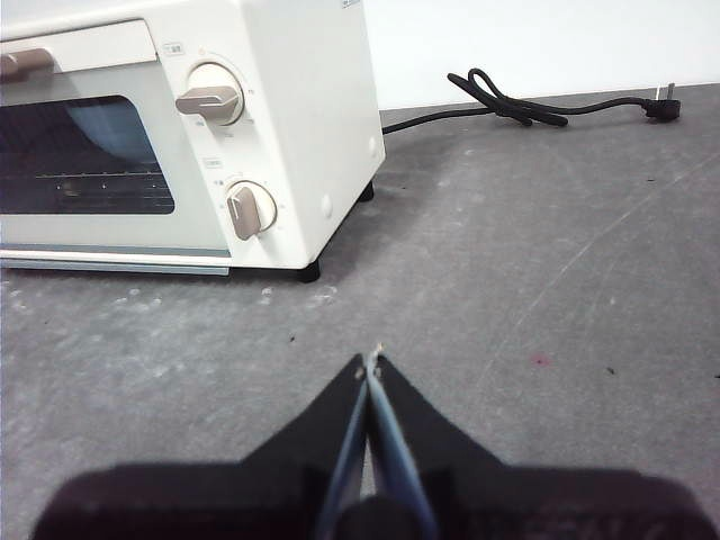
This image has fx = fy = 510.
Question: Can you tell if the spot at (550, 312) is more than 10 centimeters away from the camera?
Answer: yes

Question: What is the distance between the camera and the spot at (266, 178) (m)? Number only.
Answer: 0.330

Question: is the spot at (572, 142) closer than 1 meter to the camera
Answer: yes

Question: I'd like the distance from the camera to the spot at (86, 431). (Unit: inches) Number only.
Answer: 11.8

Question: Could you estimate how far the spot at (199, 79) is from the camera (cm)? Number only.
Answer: 30.1

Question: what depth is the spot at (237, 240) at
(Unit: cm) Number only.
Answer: 36.6

